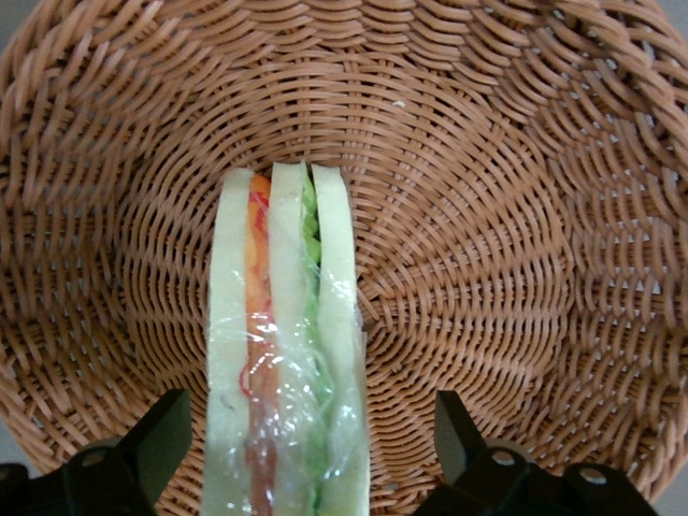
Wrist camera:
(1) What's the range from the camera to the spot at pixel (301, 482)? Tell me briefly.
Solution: Estimated at 12.1 centimetres.
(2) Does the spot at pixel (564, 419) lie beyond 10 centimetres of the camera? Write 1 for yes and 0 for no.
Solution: 1
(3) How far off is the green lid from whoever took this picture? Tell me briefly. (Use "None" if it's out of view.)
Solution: None
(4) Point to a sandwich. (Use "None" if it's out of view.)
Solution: (285, 344)
